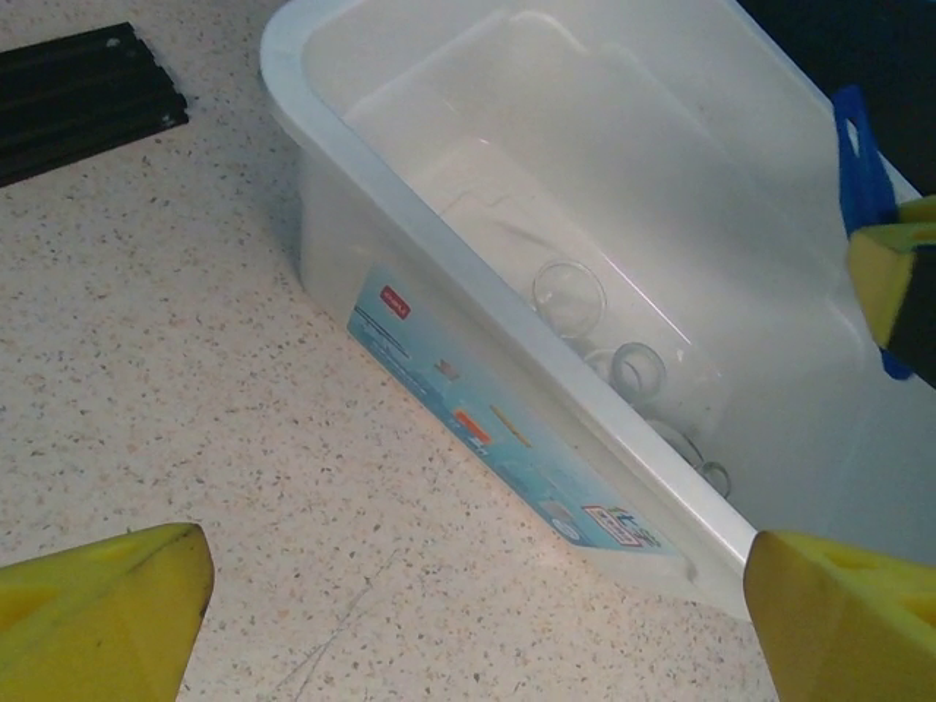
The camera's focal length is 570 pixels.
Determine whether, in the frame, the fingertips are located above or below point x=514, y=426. below
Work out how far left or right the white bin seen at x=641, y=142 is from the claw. 0.100 metres to the right
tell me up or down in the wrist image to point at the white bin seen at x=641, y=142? up
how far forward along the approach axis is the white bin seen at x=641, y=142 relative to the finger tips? about 0.306 metres
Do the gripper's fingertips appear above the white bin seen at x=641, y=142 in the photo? no
